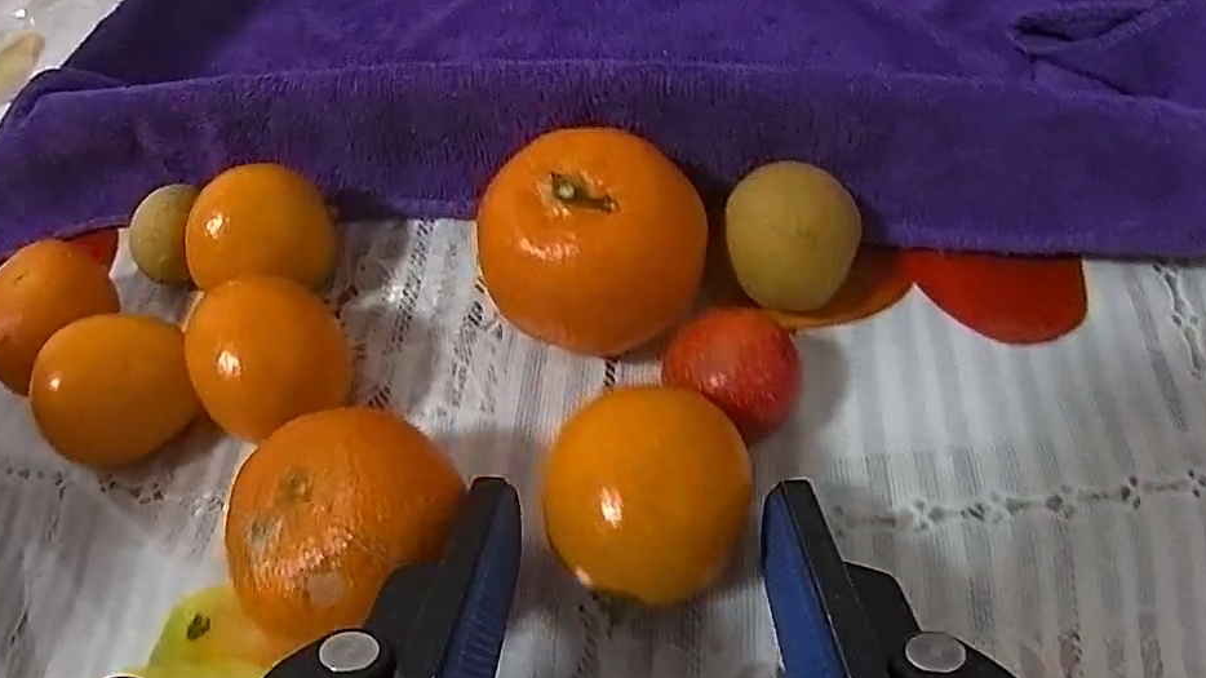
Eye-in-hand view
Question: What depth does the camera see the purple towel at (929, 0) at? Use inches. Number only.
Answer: 8.1

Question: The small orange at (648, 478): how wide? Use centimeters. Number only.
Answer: 3.0

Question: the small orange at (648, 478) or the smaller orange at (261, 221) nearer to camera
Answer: small orange

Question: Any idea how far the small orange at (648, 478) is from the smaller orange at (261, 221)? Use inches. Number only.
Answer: 3.9

